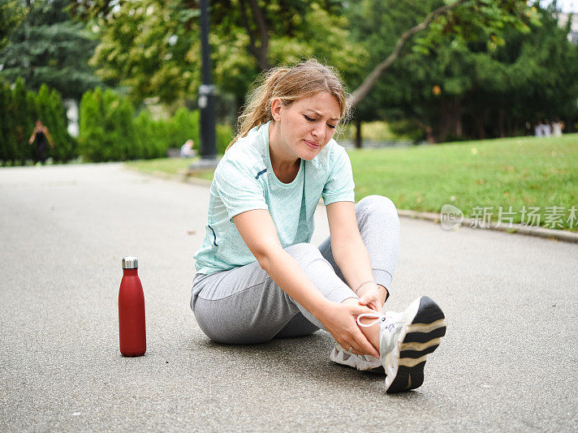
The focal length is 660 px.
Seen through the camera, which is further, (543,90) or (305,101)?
(543,90)

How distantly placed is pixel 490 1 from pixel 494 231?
32.7 feet

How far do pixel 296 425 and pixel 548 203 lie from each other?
6.60 meters

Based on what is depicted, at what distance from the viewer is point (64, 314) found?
4.21m

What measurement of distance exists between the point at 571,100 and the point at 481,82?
5.73m

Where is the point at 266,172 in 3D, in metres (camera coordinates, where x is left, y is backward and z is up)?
(0.10, -2.98, 0.20)

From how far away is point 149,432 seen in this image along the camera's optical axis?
2.35 meters

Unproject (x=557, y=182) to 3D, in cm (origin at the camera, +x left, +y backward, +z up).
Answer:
(-392, -967, 50)

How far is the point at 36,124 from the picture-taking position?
86.2 feet

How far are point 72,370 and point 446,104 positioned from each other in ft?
120

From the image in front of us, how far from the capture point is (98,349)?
3418 mm

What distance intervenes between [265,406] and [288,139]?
3.70ft

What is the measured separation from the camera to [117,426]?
2414 millimetres

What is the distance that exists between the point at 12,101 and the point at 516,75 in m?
24.0

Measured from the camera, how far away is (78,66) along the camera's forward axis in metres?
38.7

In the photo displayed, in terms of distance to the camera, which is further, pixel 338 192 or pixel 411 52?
pixel 411 52

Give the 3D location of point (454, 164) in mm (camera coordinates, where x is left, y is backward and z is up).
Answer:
(-3434, -13780, 1089)

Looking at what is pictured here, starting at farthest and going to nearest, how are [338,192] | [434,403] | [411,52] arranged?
1. [411,52]
2. [338,192]
3. [434,403]

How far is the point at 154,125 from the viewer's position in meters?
31.3

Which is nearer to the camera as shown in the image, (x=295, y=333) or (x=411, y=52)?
(x=295, y=333)

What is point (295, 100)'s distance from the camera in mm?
2863

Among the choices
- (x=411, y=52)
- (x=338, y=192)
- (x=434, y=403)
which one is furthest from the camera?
(x=411, y=52)

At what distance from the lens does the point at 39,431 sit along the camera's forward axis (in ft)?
7.85
